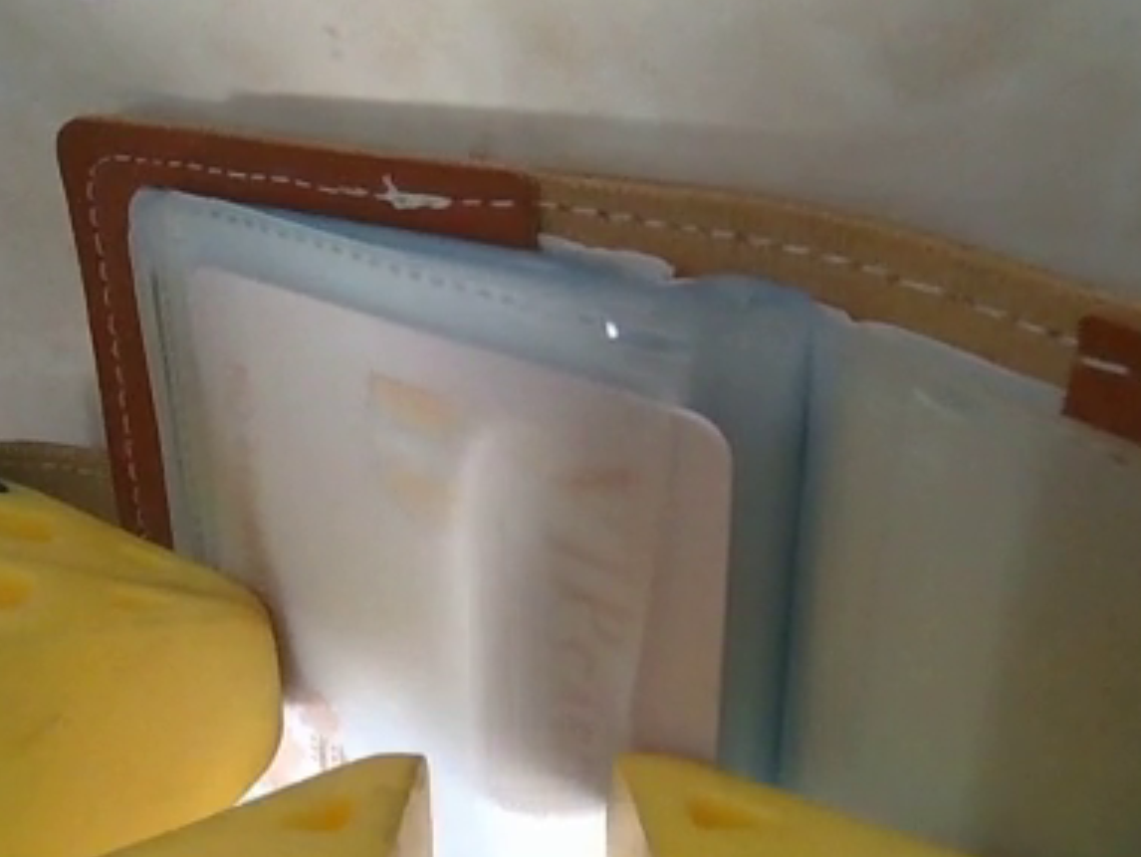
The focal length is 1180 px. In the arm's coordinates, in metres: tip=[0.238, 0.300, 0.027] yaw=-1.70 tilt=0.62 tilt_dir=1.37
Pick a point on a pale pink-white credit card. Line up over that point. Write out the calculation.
Pale pink-white credit card: at (371, 503)
Spot straight below the gripper: (590, 740)
Error right in the image ~ -0.025 m
Error up in the image ~ 0.015 m
Image right, in the arm's axes = (cos(yaw), sin(yaw)) = (cos(-1.70), sin(-1.70)) = (-0.129, -0.992)
Image up, in the arm's axes = (-sin(yaw), cos(yaw)) = (0.992, -0.129)
Move = error right * image right + error up * image up = -0.025 * (-0.129, -0.992) + 0.015 * (0.992, -0.129) = (0.018, 0.023) m
Target = tip + move = (0.238, 0.300) + (0.018, 0.023) = (0.256, 0.323) m
Length of the move = sqrt(0.018**2 + 0.023**2) = 0.029 m
Lined up before moving (within 0.02 m)? 0.029 >= 0.02, so no
